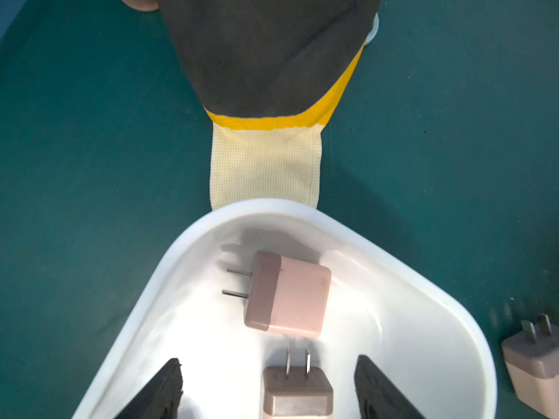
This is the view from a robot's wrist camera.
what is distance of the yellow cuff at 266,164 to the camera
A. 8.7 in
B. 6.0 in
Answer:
B. 6.0 in
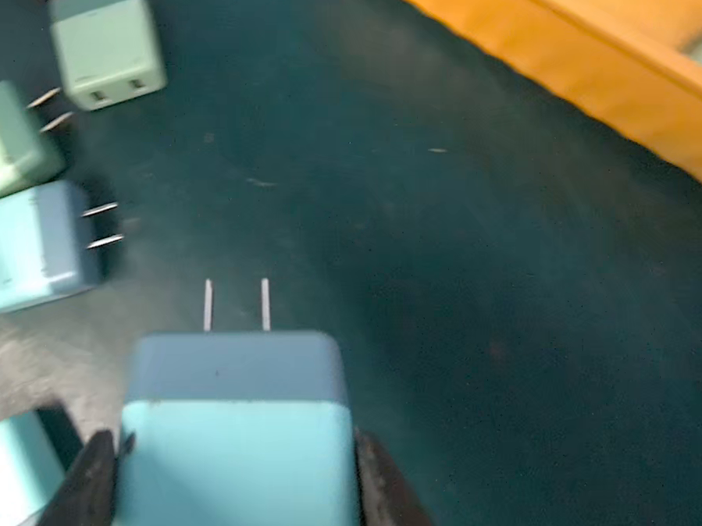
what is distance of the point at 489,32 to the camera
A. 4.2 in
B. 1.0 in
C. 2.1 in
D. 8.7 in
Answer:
D. 8.7 in
